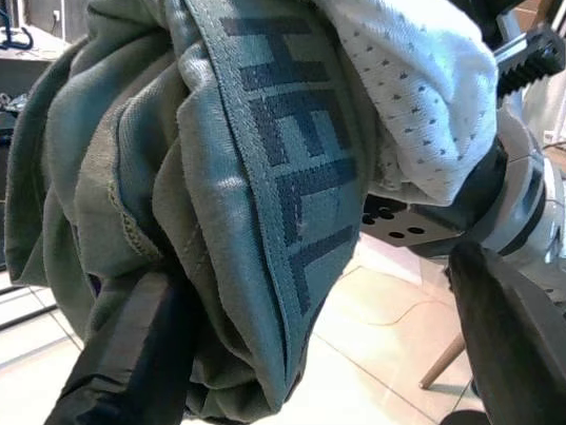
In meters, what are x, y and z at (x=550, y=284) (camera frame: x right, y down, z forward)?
(0.134, 0.036, 0.208)

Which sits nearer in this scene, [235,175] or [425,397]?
[235,175]

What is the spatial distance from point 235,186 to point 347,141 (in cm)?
3.6

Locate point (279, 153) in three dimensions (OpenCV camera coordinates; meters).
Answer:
(-0.001, -0.012, 0.089)

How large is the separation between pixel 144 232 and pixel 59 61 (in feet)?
0.23

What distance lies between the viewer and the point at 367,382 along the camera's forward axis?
1.01 metres

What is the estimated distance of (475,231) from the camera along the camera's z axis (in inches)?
6.87

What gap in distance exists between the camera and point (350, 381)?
3.297 feet

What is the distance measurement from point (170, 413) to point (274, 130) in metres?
0.06

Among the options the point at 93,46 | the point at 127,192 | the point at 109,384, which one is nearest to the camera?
the point at 109,384

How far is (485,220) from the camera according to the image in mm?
174

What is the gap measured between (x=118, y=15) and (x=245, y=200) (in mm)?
64

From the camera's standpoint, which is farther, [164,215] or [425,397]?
[425,397]

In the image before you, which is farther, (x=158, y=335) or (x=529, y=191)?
(x=529, y=191)

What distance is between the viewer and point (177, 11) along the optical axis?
0.09 m

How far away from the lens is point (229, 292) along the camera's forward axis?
0.266 feet

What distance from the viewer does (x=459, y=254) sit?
10.0 centimetres

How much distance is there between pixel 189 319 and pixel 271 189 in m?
0.03

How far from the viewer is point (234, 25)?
0.306 ft

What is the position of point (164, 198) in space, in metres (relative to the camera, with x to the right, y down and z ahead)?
(-0.024, -0.003, 0.087)

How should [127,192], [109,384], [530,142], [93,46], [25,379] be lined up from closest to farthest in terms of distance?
[109,384]
[127,192]
[93,46]
[530,142]
[25,379]

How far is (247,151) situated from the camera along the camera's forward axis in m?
0.08
